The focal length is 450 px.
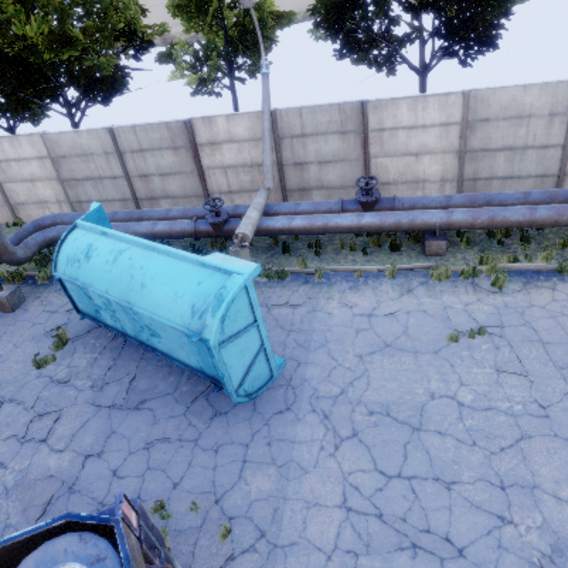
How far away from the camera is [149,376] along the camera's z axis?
10.5 m

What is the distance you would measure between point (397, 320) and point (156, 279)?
18.6 feet

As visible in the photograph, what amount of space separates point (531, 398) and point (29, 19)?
1906 centimetres

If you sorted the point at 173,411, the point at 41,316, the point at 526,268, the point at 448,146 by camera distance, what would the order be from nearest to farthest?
the point at 173,411
the point at 526,268
the point at 41,316
the point at 448,146

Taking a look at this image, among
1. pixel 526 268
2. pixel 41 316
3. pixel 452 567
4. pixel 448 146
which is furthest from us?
pixel 448 146

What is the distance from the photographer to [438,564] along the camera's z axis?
6.83 metres

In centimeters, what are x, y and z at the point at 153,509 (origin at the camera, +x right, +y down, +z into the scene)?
(-217, 369, 782)

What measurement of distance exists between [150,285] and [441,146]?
998 cm

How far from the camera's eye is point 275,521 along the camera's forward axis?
7.58m

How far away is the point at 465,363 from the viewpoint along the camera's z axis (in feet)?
31.7

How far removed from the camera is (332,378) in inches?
386

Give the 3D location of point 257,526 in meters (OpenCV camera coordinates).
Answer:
(-0.44, 3.81, 7.57)

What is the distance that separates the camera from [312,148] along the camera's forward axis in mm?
14669

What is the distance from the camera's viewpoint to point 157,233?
14.0 meters

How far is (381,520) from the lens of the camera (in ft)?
24.3

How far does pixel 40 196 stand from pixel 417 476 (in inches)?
664

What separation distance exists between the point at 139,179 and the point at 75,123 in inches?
237

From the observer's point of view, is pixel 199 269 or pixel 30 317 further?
pixel 30 317

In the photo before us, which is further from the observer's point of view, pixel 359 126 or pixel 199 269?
pixel 359 126

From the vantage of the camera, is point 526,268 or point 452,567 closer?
point 452,567

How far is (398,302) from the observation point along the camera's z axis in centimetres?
1150

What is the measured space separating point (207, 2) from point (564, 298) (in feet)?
55.7

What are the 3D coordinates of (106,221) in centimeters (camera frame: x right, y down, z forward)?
(-484, -173, 1213)
